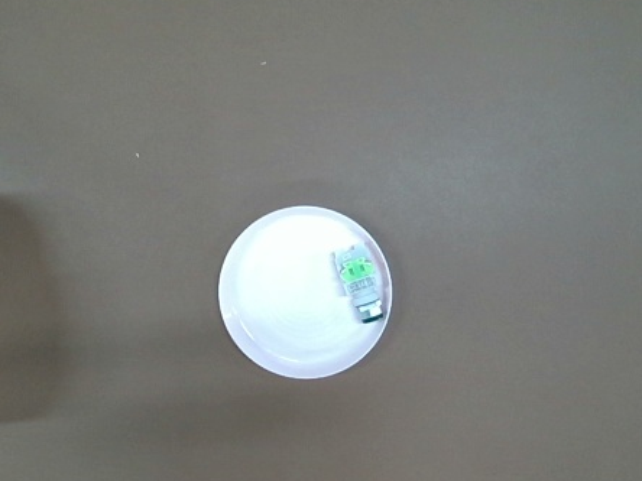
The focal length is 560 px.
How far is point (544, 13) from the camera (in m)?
0.573
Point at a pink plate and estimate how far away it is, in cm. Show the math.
Position in the image: (302, 292)
Edge pixels: (219, 293), (392, 293)
Size in the image = 392 - 219 = 173 px
Actual size: about 18.5 cm
Distance from the camera = focal length * actual size / size in the image = 560 * 18.5 / 173 = 59.9 cm
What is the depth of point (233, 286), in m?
0.604
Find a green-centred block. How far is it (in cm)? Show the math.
Position in the image: (360, 280)
Edge pixels: (347, 248), (377, 320)
Size in the image = sqrt((377 - 347)^2 + (320 - 248)^2) = 78 px
Actual size: about 8.2 cm
Distance from the camera = focal length * actual size / size in the image = 560 * 8.2 / 78 = 58.9 cm
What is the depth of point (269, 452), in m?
0.633
